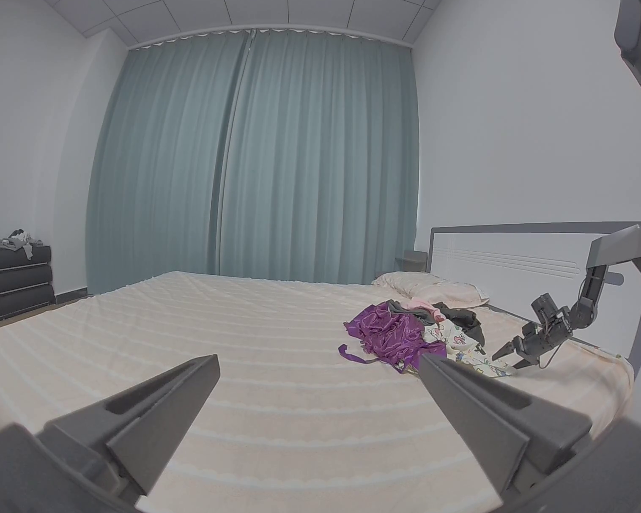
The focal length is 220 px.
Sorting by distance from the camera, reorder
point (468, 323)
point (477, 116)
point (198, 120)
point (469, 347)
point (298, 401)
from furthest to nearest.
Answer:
point (198, 120) > point (477, 116) > point (468, 323) > point (469, 347) > point (298, 401)

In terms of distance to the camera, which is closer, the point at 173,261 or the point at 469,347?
the point at 469,347

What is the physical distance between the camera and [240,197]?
170.7 cm

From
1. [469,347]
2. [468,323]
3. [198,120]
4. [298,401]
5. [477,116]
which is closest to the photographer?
[298,401]

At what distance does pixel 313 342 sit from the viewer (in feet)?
2.116

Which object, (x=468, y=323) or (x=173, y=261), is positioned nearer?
(x=468, y=323)

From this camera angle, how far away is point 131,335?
1.659ft

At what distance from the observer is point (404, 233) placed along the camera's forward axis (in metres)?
1.954

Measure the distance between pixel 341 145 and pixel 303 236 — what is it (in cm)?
84.9

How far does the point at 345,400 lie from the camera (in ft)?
1.305

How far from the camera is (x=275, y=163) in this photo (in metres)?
1.714

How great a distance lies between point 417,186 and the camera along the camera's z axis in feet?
6.184

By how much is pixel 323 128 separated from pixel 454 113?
1073 mm

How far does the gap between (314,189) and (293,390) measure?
5.202ft

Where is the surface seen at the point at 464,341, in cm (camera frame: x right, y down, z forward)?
(42.6, 25.2, 55.7)

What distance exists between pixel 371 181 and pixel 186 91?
6.439 feet

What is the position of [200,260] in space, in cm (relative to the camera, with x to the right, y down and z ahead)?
(-100.2, 3.9, 169.4)

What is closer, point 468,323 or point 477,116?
point 468,323

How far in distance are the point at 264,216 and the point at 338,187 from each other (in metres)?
0.664

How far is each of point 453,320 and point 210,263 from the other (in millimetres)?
1748

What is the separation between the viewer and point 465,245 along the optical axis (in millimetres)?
1233

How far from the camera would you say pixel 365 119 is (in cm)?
176.0

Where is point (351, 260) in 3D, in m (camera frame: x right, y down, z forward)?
(0.258, 0.036, 1.846)
